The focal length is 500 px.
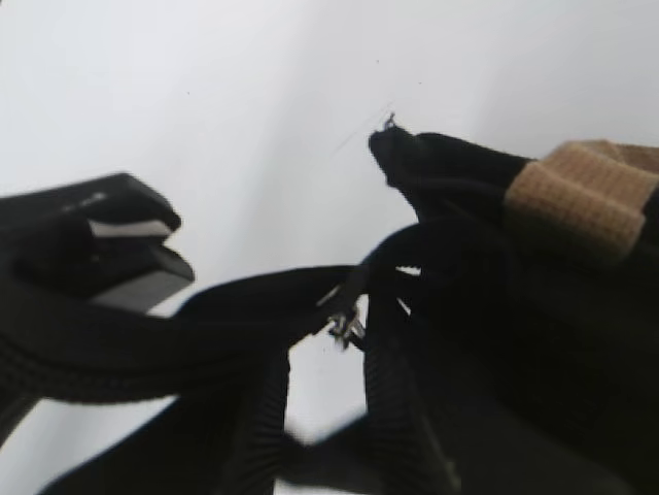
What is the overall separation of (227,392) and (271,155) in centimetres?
26.6

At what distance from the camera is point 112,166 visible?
38.1 cm

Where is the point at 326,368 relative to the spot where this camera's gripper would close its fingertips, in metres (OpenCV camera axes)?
(-0.002, 0.058, 0.182)

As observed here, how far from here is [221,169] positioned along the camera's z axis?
34.5 centimetres

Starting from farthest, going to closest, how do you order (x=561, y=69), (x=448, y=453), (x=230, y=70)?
(x=230, y=70)
(x=561, y=69)
(x=448, y=453)

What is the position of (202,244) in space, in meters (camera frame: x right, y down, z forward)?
(-0.088, 0.011, 0.345)

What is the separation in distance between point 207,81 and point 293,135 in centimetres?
8.2

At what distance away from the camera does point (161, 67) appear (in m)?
0.374

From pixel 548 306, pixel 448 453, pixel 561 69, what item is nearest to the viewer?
pixel 448 453

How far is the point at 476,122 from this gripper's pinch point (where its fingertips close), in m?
0.205

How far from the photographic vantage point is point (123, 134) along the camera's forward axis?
381 mm

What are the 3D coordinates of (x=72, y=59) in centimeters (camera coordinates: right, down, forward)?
(-20.8, -13.6, 40.9)

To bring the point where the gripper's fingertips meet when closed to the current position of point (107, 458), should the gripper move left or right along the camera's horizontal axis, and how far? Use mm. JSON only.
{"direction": "left", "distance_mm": 26}

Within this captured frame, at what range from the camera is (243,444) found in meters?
0.065

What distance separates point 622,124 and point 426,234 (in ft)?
0.664

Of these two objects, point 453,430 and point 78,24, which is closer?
point 453,430

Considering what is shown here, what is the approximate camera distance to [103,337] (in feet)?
0.235

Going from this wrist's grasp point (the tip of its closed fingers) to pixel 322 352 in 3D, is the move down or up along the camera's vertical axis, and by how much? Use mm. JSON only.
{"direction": "down", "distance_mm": 49}

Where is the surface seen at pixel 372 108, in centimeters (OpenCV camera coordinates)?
(2.5, -7.4, 31.1)

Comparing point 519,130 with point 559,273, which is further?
point 519,130

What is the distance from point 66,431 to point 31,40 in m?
0.317

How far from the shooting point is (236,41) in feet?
1.155

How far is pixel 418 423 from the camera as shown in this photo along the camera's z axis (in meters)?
0.069

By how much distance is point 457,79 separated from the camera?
29.4 centimetres

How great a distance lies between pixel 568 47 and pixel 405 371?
0.832 ft

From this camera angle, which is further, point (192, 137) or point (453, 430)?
point (192, 137)

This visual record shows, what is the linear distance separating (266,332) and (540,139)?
22.9 centimetres
